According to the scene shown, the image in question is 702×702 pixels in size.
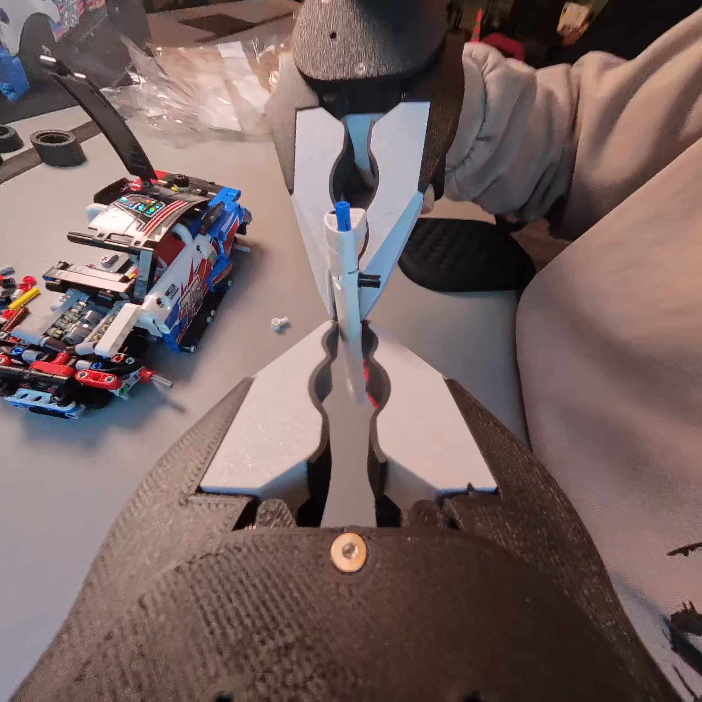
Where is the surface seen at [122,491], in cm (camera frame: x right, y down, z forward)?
(-13.6, 8.3, 17.5)

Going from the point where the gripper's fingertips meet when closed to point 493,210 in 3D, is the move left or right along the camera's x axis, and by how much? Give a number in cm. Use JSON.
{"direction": "right", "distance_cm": 15.2}

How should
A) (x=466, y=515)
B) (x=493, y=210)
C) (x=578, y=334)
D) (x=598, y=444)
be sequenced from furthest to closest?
(x=493, y=210) > (x=578, y=334) > (x=598, y=444) > (x=466, y=515)

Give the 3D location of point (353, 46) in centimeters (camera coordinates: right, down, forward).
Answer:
(0.1, -13.9, 13.5)

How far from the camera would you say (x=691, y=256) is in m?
0.172

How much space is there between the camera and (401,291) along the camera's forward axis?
32.6 centimetres

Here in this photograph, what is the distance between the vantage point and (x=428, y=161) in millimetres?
130

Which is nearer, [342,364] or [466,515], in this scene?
[466,515]

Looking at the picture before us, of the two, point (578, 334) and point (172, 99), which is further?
point (172, 99)

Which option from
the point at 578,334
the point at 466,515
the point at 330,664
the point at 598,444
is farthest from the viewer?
the point at 578,334

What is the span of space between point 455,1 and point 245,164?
4992 mm

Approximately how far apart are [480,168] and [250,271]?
23.7 centimetres

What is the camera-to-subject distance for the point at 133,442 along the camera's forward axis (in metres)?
0.191

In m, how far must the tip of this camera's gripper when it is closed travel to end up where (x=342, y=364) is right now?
0.106

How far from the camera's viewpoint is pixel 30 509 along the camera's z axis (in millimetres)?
162

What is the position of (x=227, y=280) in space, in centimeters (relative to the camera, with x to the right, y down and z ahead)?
(-11.7, -6.6, 27.9)

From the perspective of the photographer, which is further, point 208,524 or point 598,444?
point 598,444

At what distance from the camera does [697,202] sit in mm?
180

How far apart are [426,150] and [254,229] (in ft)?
0.868

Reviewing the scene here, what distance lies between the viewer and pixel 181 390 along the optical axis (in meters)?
0.217

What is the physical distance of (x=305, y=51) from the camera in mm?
139

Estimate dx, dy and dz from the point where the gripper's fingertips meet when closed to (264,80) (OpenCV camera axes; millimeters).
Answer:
(-146, -439, 342)

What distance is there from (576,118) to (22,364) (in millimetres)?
488

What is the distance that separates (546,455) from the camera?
8.73 inches

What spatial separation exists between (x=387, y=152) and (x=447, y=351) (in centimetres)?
19.3

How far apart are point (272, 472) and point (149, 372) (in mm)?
180

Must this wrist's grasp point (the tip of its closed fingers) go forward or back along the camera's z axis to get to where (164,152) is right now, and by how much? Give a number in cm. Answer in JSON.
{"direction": "forward", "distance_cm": 25.4}
